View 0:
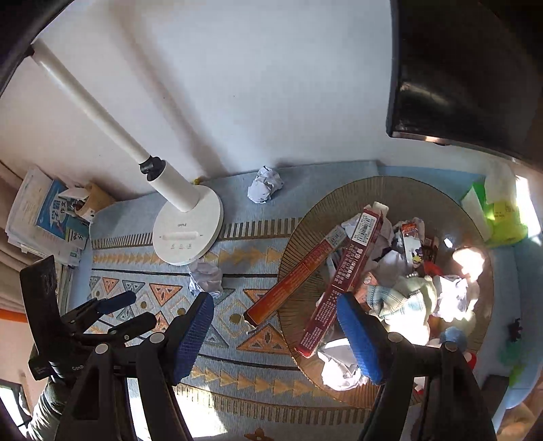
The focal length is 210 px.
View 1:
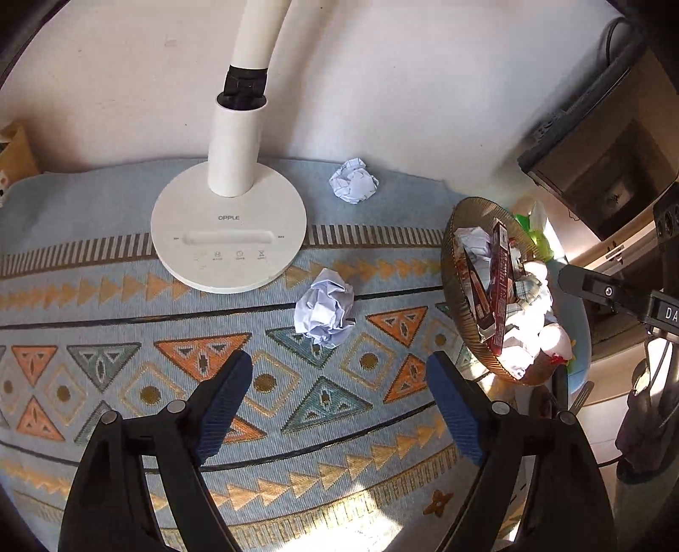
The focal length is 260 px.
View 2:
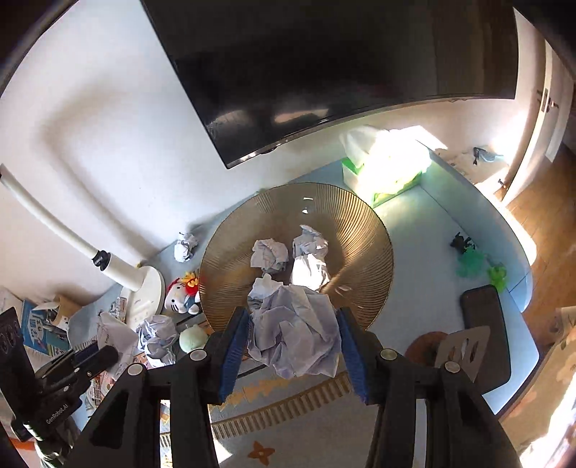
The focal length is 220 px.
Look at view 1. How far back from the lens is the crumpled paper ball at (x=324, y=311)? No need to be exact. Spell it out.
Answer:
Twenty centimetres
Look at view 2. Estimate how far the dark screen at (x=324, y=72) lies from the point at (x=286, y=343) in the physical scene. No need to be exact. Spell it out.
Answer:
Thirty-two centimetres
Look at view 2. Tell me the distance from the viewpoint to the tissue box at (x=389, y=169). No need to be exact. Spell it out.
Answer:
Thirty-four centimetres
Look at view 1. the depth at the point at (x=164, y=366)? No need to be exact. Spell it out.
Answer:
Seventeen centimetres
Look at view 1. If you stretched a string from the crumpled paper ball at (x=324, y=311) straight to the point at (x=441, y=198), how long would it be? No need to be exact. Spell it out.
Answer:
Thirty-one centimetres
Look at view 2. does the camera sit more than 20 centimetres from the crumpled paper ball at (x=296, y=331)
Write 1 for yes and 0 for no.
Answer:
0
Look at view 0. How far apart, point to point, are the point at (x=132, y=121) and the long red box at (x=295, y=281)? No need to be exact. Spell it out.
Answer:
Thirty-seven centimetres
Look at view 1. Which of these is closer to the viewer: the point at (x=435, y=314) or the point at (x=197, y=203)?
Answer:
The point at (x=197, y=203)
